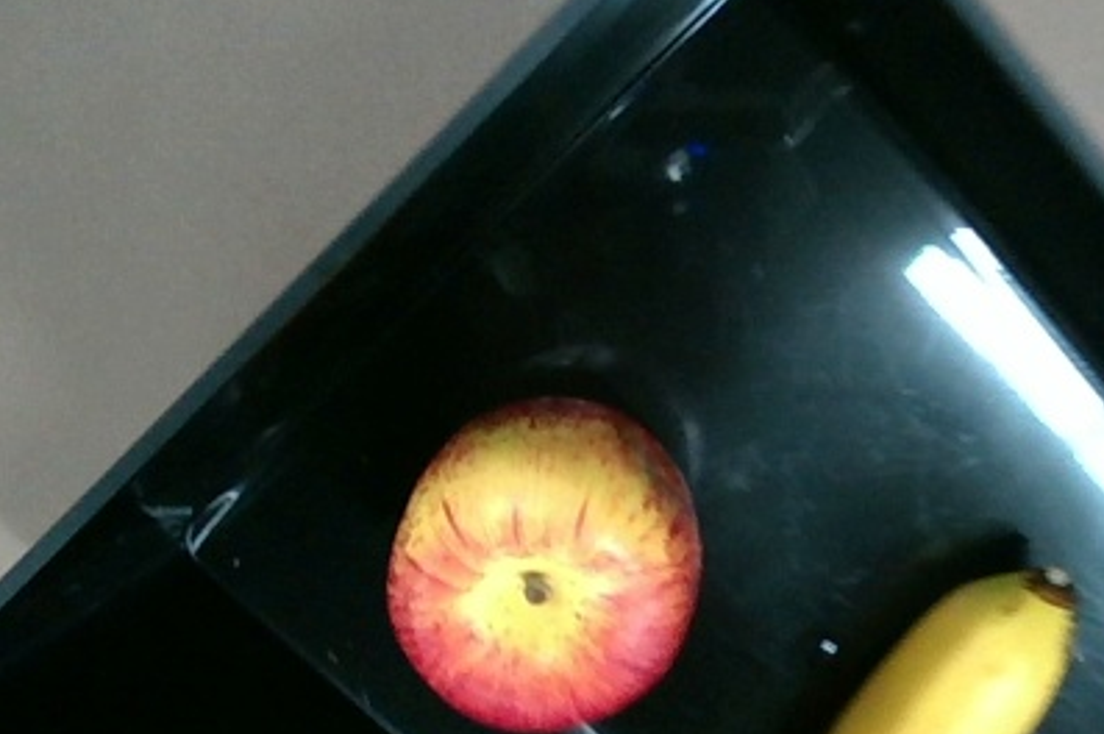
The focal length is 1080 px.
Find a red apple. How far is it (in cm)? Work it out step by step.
Location: (549, 563)
Edge pixels: (543, 398), (543, 732)
Span in pixels = 732 - 398 = 334 px
Real span ≈ 7.2 cm
Depth = focal length * real span / span in pixels = 1080 * 7.2 / 334 = 23.3 cm
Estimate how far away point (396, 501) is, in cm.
29.4
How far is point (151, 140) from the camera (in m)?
0.269
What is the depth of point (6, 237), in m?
0.275
